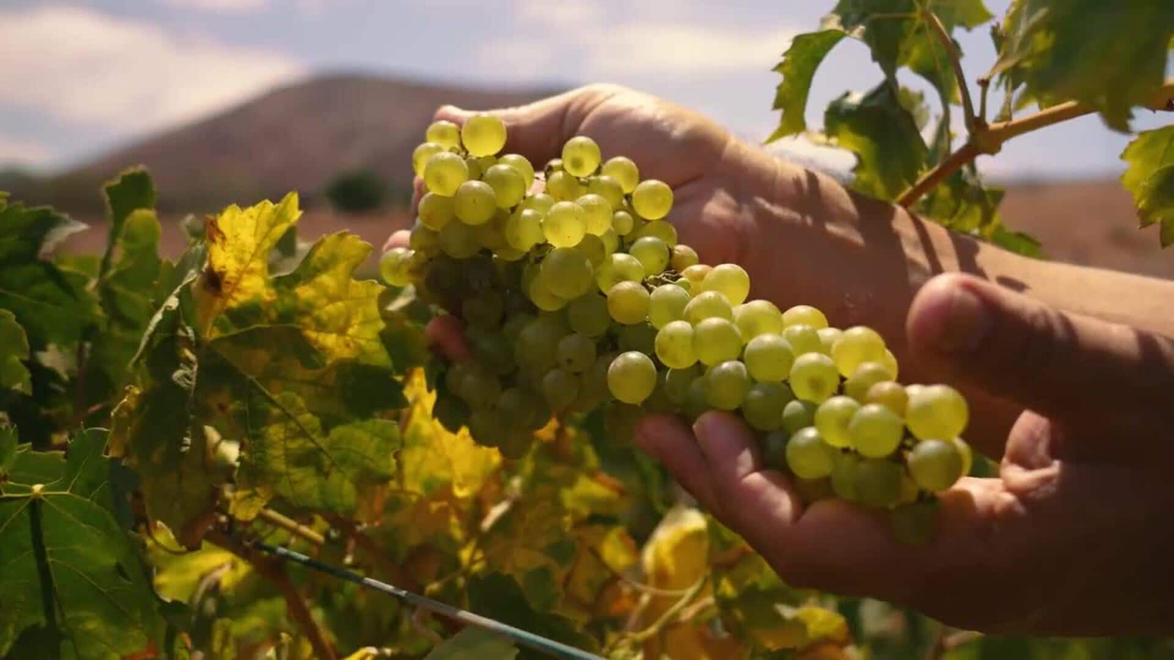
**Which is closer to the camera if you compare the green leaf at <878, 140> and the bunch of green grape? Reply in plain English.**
Should be the bunch of green grape.

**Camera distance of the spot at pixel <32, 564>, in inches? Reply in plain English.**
About 19.7 in from the camera.

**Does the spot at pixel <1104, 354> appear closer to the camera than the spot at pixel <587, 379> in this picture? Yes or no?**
yes

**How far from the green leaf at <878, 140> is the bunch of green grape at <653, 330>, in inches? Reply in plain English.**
They're about 6.9 in apart.

